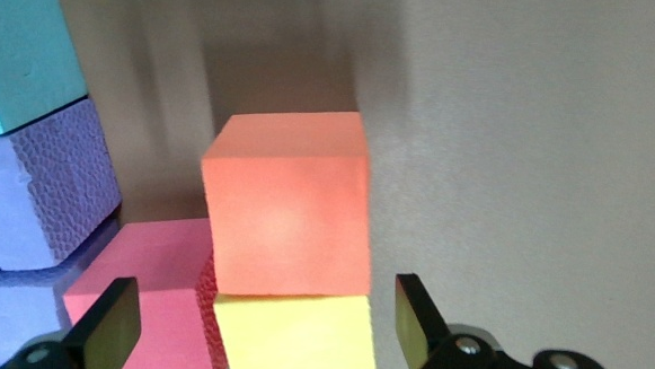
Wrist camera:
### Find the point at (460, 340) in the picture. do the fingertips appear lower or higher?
higher

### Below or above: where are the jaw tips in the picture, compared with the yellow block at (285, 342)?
above

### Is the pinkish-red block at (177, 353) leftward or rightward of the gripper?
left

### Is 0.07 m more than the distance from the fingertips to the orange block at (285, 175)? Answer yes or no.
yes

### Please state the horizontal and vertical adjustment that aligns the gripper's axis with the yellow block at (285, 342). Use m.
right by 0.006 m; down by 0.032 m

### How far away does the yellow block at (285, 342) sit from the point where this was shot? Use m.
0.177 m

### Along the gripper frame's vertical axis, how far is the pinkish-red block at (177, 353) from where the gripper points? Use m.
down by 0.040 m

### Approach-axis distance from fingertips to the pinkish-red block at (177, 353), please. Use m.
0.014 m

